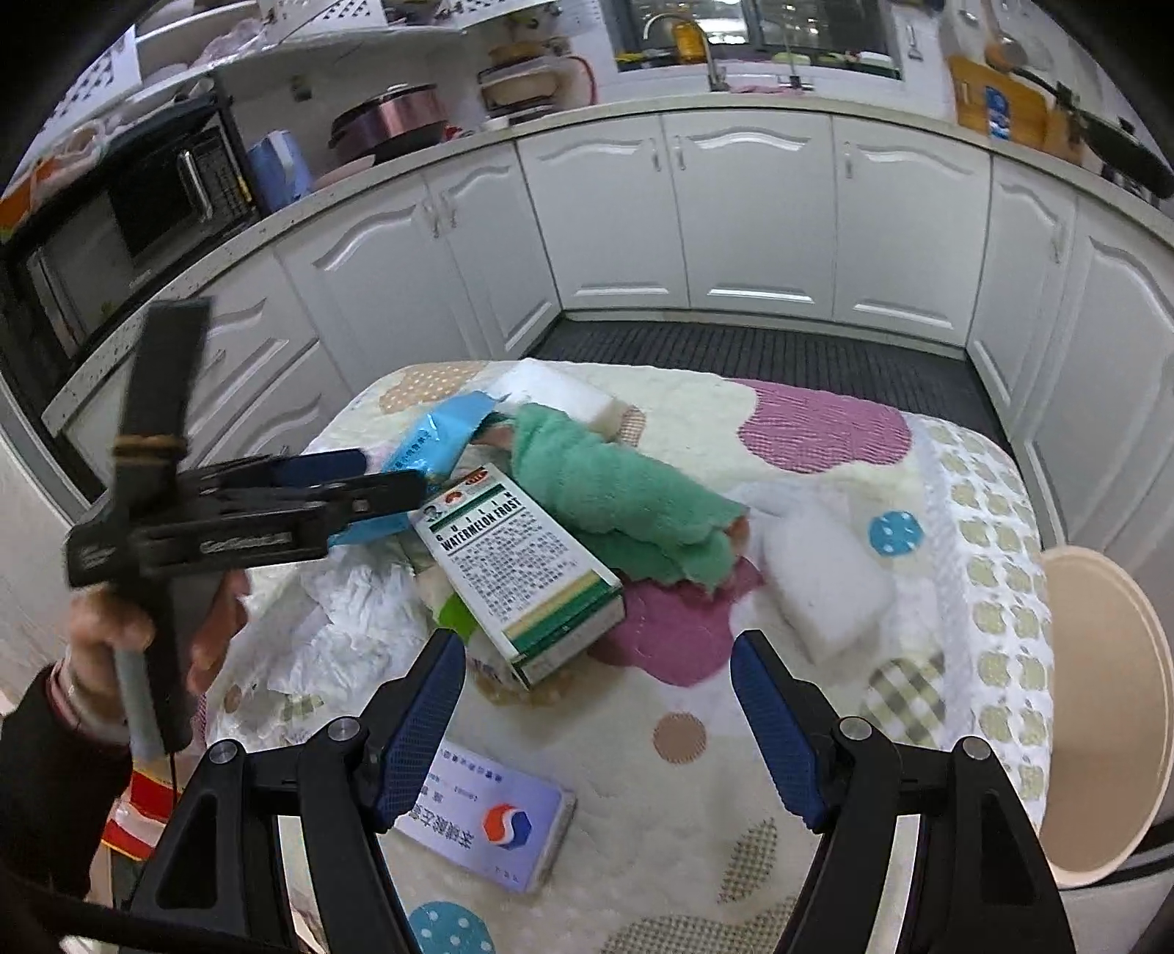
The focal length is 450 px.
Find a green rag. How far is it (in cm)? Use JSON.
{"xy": [624, 492], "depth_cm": 18.8}
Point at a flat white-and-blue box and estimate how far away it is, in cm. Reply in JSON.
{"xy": [499, 815], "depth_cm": 13.6}
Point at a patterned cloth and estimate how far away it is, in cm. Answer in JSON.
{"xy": [695, 807], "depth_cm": 14.1}
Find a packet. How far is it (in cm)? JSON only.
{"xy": [439, 434], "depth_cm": 20.6}
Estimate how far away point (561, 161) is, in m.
1.023
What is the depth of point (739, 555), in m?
0.202
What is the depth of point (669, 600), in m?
0.200
